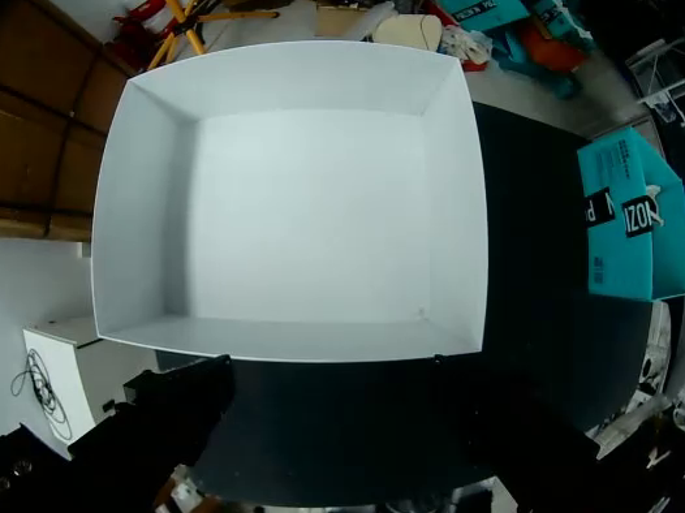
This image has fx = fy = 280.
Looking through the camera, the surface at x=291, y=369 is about 33.9 centimetres away.
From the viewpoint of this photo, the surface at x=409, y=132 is 35.1 centimetres away.
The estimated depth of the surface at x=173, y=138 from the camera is 32.5 centimetres.
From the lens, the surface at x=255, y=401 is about 33.5 centimetres away.
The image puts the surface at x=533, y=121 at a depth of 37.0 centimetres.
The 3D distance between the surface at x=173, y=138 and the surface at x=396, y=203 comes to 33.6 centimetres.
